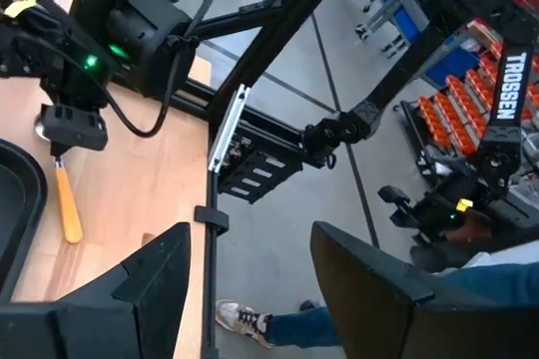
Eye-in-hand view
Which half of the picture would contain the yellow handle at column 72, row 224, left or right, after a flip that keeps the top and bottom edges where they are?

right

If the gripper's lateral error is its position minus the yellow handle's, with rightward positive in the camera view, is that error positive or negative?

positive

